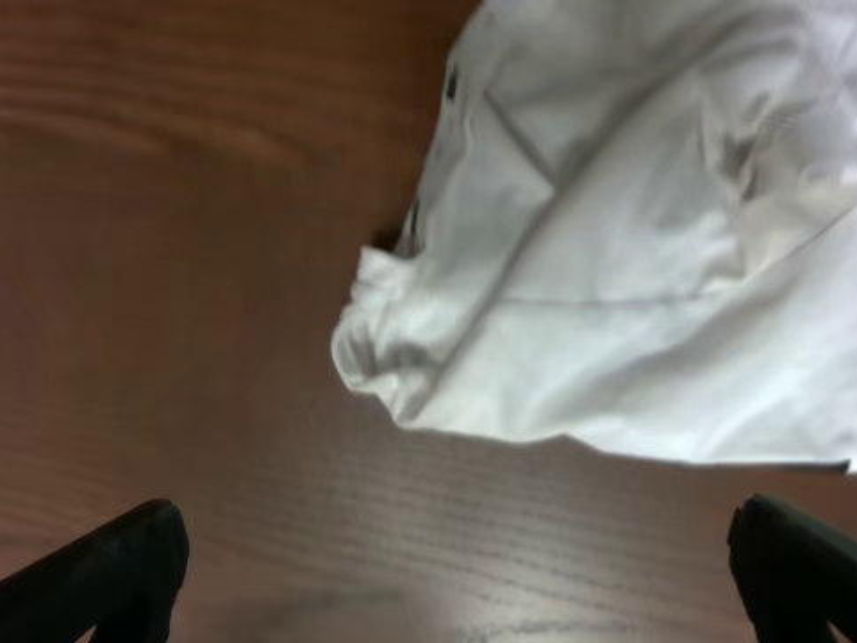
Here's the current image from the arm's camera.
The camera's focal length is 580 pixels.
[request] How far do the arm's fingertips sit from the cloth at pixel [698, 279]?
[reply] 178 mm.
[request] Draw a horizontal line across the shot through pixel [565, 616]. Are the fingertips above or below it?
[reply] Above.
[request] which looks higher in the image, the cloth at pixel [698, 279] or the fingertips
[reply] The cloth at pixel [698, 279].
